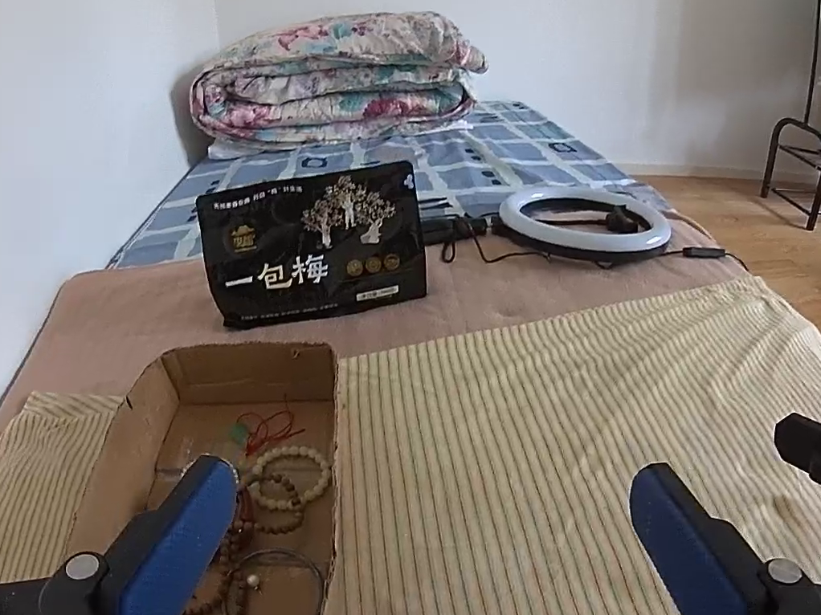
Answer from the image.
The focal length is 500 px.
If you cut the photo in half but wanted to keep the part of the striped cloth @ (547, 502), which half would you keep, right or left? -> right
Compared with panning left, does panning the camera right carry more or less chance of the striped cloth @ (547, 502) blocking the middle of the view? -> more
